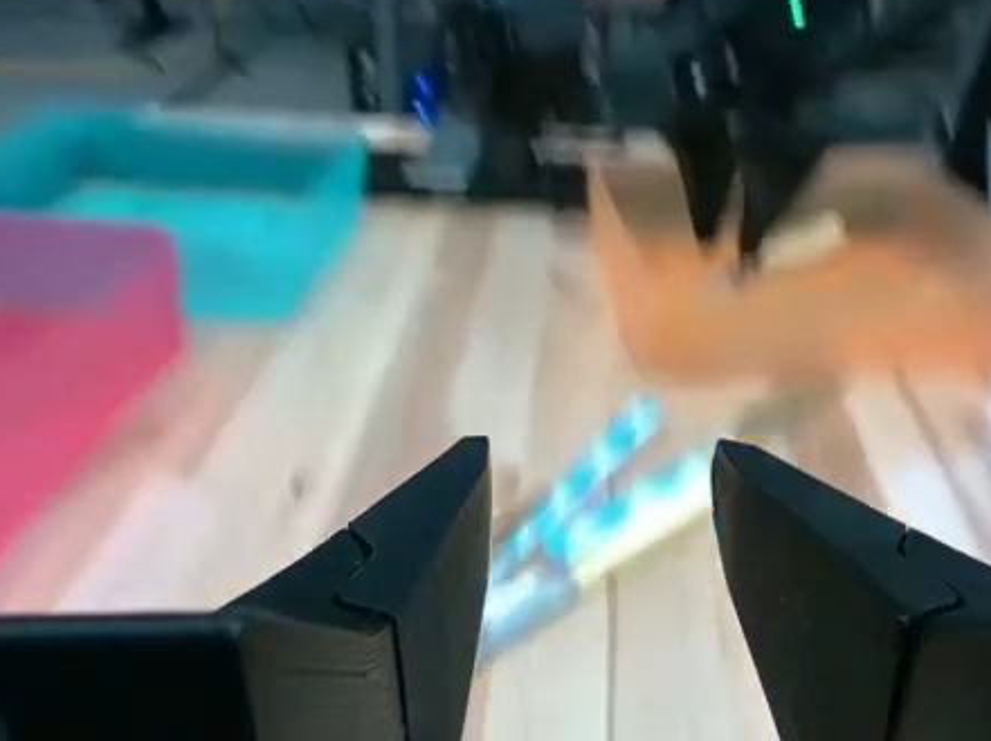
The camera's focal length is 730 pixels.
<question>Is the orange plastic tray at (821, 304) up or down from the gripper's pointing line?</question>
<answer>Down</answer>
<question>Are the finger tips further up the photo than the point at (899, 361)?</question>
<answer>No</answer>
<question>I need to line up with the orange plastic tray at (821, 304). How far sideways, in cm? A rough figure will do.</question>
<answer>15 centimetres right</answer>
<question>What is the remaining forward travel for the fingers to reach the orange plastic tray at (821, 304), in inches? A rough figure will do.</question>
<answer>Approx. 12 inches</answer>
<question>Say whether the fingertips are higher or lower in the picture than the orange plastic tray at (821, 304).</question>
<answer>Lower</answer>
